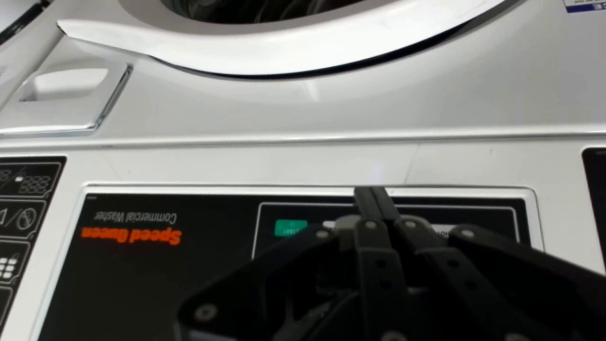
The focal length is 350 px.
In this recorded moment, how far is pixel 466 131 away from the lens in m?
0.250

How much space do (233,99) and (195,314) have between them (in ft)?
0.876

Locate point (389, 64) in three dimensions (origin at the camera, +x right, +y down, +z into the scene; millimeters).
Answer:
(73, -94, 304)

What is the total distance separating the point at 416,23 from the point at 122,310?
1.036 ft

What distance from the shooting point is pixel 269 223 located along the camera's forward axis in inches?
9.89

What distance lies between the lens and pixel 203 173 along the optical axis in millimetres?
286

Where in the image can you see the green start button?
[289, 228]

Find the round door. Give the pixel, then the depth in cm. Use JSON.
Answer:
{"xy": [284, 52], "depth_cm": 30.2}

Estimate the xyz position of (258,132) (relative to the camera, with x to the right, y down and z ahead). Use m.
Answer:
(-0.041, -0.034, 0.296)

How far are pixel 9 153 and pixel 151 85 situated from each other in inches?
6.22

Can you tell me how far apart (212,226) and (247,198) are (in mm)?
33

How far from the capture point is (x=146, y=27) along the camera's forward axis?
34.8 cm

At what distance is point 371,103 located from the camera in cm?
28.6

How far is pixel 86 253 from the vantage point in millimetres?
277

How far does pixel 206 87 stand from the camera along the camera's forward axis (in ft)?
1.129

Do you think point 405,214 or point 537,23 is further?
point 537,23

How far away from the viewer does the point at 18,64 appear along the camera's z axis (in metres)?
0.451

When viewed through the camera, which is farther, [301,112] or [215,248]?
[301,112]

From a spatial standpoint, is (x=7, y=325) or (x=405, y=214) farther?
(x=7, y=325)
